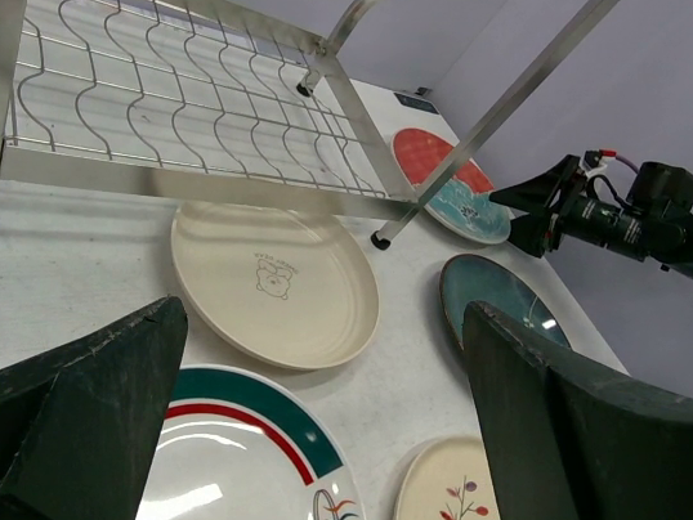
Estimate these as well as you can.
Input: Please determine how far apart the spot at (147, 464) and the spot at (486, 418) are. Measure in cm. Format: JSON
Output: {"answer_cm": 8.4}
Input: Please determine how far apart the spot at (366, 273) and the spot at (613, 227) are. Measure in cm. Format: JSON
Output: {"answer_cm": 33.1}
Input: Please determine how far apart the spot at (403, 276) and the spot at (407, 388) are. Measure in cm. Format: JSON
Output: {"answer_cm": 14.3}
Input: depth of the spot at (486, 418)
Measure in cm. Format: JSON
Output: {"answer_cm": 12.6}
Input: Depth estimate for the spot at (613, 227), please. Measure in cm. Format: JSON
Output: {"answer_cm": 61.3}
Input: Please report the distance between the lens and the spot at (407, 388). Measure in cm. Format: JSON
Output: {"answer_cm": 46.6}
